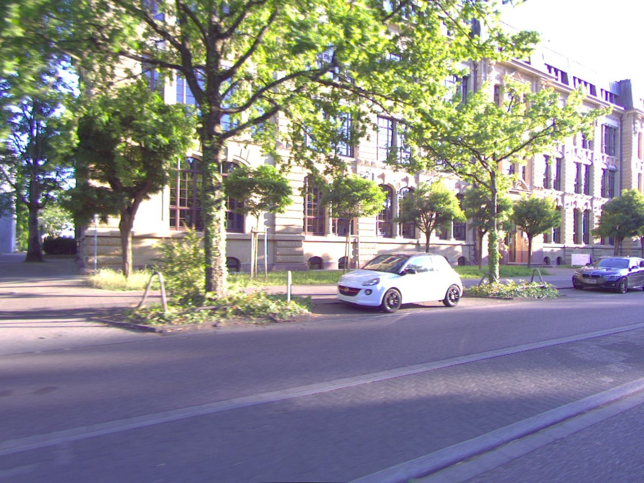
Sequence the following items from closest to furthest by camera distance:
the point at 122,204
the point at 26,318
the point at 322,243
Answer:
the point at 26,318
the point at 122,204
the point at 322,243

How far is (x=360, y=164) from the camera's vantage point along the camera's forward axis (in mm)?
25888

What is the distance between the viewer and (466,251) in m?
31.8

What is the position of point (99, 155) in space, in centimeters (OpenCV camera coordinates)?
(-693, -255, 1202)

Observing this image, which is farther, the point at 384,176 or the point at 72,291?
the point at 384,176

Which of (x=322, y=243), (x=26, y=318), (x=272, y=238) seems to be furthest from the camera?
(x=322, y=243)

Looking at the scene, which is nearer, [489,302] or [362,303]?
[362,303]

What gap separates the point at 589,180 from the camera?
4272 cm

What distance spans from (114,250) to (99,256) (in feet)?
2.14

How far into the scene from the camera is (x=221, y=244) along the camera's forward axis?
8.77m

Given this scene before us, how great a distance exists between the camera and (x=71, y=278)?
1411 centimetres

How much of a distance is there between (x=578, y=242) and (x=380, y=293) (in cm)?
3987

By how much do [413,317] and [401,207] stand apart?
14.3m

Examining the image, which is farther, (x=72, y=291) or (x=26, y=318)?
(x=72, y=291)

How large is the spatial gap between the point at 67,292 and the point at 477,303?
11.6 meters

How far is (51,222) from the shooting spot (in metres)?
70.0

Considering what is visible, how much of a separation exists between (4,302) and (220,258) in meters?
5.50

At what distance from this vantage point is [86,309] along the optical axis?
8665mm

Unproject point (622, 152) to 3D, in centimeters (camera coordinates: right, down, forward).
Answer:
(3356, -957, 4607)

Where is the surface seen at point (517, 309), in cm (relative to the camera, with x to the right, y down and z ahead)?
(499, 168, 1036)

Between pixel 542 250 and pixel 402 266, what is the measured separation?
33285 mm

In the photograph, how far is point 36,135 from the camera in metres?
26.5

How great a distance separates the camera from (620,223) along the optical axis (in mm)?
31956
